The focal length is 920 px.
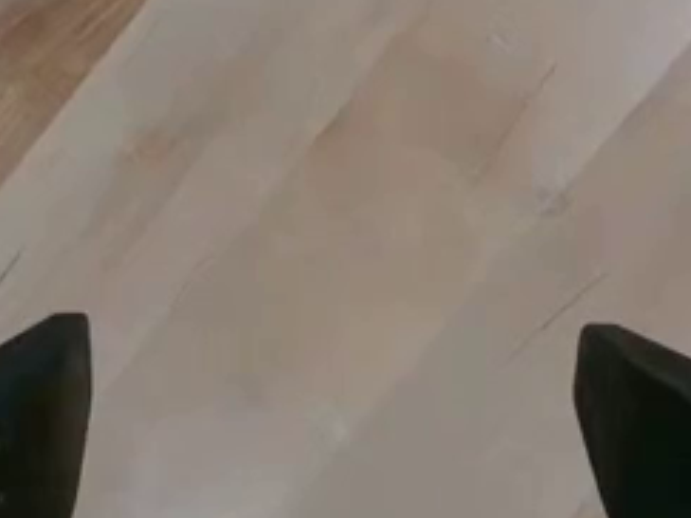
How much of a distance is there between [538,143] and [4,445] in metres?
0.130

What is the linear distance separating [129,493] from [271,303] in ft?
0.168

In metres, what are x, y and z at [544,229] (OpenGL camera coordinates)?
(0.039, 0.006, -0.187)

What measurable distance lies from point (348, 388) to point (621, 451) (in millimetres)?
92

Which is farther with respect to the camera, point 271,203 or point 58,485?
point 271,203

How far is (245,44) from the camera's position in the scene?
0.590 ft

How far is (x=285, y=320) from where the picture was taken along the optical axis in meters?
0.189

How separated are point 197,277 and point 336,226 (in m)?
0.030

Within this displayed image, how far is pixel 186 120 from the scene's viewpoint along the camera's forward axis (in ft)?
0.597

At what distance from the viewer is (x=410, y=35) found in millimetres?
180

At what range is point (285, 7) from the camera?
0.179m

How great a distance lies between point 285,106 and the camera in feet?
0.597

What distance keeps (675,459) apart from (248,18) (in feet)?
0.395

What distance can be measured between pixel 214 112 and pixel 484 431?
0.085 metres

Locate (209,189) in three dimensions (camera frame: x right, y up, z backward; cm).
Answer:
(-2.8, 1.4, -18.4)

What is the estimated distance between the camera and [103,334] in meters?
0.188

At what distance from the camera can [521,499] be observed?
19.5 cm

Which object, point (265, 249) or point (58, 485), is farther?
point (265, 249)

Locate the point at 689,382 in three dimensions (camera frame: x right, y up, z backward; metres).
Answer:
(0.033, -0.012, -0.093)

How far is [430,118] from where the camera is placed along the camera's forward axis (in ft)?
0.600
